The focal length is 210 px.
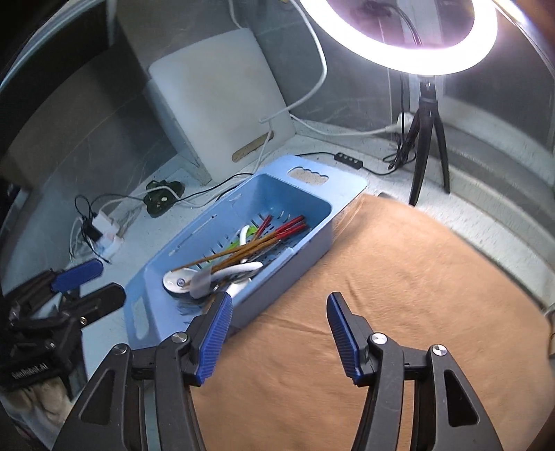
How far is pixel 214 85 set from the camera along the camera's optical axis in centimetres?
37.9

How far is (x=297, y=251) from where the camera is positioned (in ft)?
0.736

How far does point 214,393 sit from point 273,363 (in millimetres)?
85

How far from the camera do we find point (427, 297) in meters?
0.193

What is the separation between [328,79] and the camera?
1.180ft

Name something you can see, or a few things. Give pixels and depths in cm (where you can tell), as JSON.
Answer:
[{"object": "tripod", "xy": [428, 139], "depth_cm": 23.8}, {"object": "brown cloth", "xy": [399, 295], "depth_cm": 20.7}, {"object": "blue basket", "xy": [312, 215], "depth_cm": 30.1}, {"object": "white board", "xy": [222, 104], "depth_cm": 41.5}, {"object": "bench", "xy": [136, 237], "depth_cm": 50.1}, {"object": "lit ring light", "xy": [399, 35]}]

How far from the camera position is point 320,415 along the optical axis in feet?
0.512

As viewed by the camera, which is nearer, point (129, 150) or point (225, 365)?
point (225, 365)

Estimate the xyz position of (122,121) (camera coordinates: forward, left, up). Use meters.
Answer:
(0.461, 0.491, 0.378)

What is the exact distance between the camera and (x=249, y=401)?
7.06 inches

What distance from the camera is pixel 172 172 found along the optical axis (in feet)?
2.152

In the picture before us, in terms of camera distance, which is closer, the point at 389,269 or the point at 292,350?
the point at 292,350

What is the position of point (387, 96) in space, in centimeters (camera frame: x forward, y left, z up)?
(29.5, -20.4, 27.0)

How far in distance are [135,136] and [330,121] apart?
0.596 m

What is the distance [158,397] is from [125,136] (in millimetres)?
746

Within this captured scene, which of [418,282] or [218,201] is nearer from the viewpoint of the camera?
[418,282]

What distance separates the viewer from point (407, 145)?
0.304 meters

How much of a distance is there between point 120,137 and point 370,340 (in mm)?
774
